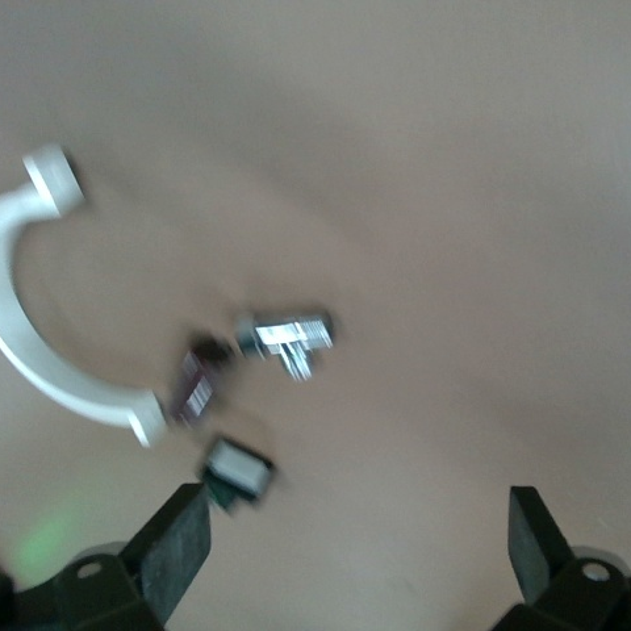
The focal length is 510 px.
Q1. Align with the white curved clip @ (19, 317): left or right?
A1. left

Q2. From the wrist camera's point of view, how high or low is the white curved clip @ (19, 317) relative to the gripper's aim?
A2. 48 mm up

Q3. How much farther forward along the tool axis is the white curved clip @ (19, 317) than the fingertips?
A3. 194 mm

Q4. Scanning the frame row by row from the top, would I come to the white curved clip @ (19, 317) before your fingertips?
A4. yes

